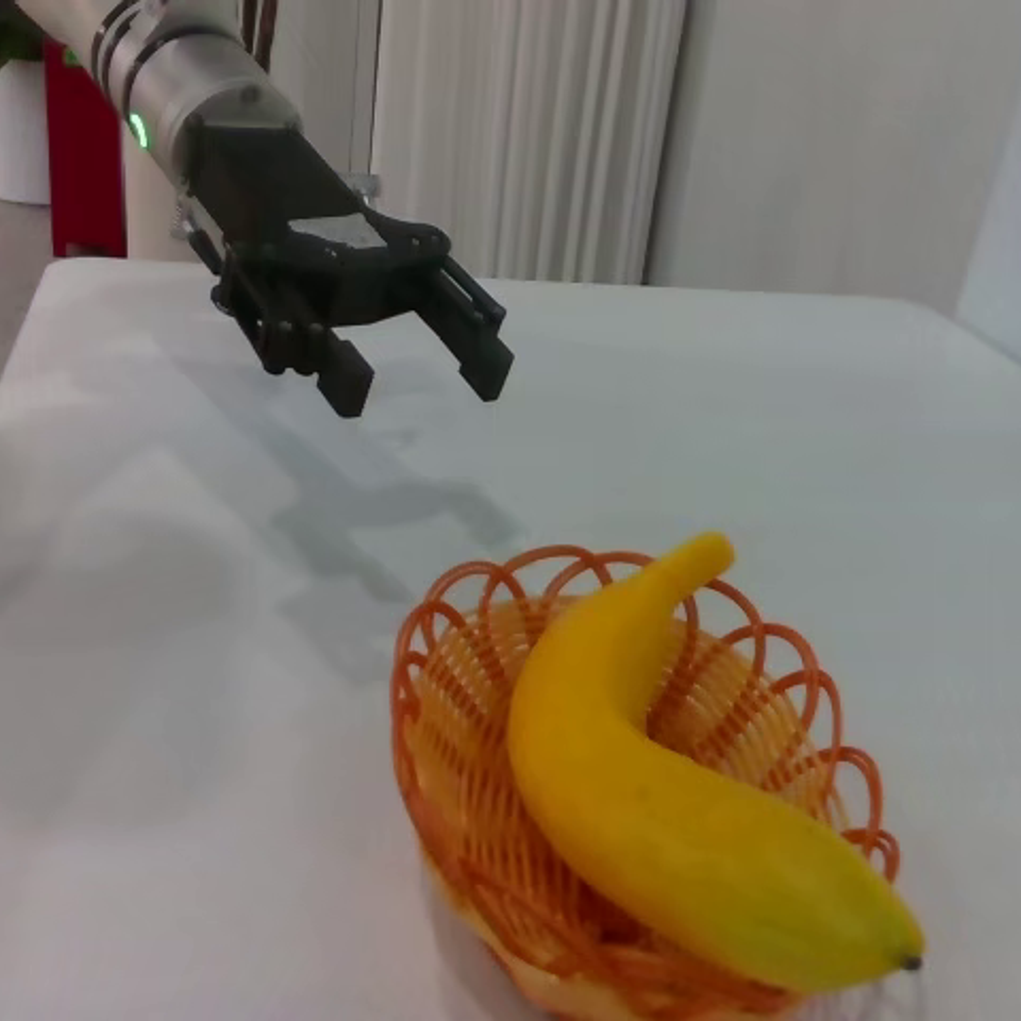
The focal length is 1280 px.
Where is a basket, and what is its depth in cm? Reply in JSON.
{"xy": [568, 947], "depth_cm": 28.6}
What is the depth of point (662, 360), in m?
0.773
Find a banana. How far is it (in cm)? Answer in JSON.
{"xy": [720, 866], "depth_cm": 27.5}
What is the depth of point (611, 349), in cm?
77.9
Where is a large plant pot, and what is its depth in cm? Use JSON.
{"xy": [11, 96], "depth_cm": 340.8}
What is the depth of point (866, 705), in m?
0.453
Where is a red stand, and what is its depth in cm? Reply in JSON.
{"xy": [81, 126], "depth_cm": 318.5}
